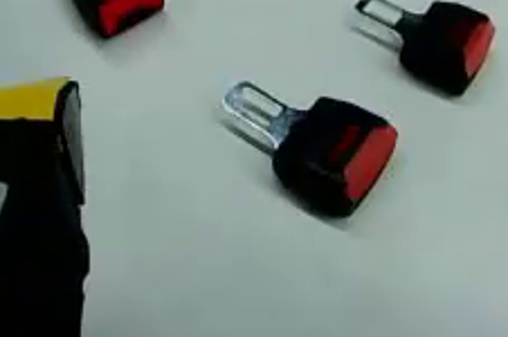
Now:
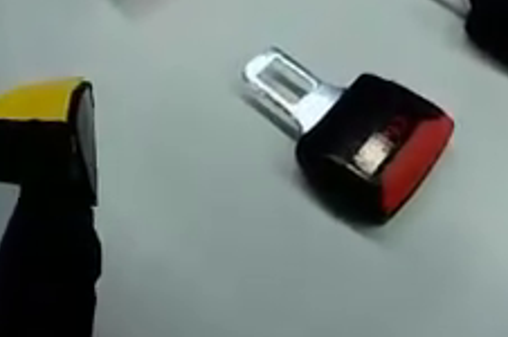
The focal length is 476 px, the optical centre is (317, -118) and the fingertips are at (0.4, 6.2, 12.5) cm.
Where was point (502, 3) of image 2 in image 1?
[429, 38]
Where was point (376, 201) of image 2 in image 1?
[342, 196]
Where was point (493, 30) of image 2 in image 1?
[423, 60]
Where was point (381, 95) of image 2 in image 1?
[337, 111]
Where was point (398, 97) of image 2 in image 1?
[352, 113]
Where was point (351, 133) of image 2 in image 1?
[317, 143]
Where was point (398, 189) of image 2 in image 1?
[358, 187]
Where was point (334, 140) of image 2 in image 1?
[303, 150]
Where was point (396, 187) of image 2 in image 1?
[356, 185]
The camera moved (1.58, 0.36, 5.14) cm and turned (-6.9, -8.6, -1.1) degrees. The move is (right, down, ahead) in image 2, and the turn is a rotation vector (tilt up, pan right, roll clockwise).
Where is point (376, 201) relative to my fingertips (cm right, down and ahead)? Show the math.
Same point in image 1: (342, 196)
Lens distortion: large, but it mostly cancels out here
With the camera's turn undone = (342, 196) rotated by (6.9, 8.6, 1.1) degrees = (405, 125)
Disparity in y = 125 − 201 = -76 px
Pixels from centre = 125 − (-118) = 243 px
Depth = (focal length × move down − pixels from centre × move ahead) ÷ disparity = (476 × 0.36 − 243 × 5.14) ÷ (-76) = (171.36 − 1249.02) ÷ (-76) = -1077.66 ÷ (-76) = 14.2 cm
Right of the camera ≈ 2.1 cm
Down from the camera ≈ 11.5 cm
From the fingertips = (right, down, depth) − fingertips = (2.1, 11.5, 14.2) − (0.4, 6.2, 12.5) = (1.7, 5.3, 1.7) cm
Would closing now pinch that exact spot? no
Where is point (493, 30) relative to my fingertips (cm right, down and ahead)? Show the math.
Same point in image 1: (423, 60)
Lens distortion: too large to triangulate
Depth ≈ 21.2 cm
Right of the camera ≈ 8.5 cm
Down from the camera ≈ 7.2 cm
From the fingertips = (right, down, depth) − fingertips = (8.5, 7.2, 21.2) − (0.4, 6.2, 12.5) = (8.1, 1.0, 8.7) cm
Would closing now pinch that exact spot? no
